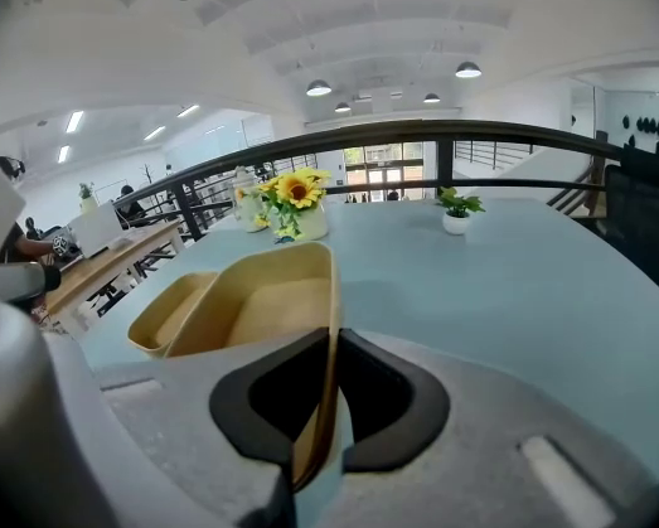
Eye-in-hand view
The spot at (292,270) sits 0.18 meters from the camera.
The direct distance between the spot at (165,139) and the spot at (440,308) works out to 7.11 meters.
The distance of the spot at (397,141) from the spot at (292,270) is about 0.65 meters.
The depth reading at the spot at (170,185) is 0.91 meters.
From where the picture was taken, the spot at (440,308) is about 0.23 meters away.
